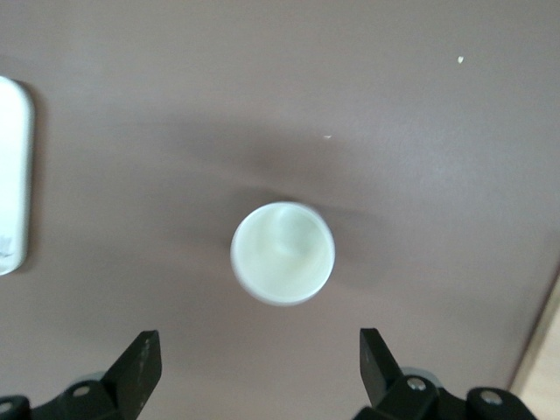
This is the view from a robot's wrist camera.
Aligning the fingers with the cup, as seen in the wrist camera, takes a vertical move of 0.1 centimeters up.
The forward offset of the cup from the gripper's fingertips along the approach axis is 16.9 centimeters.
The side of the gripper that the cup is on is the right.
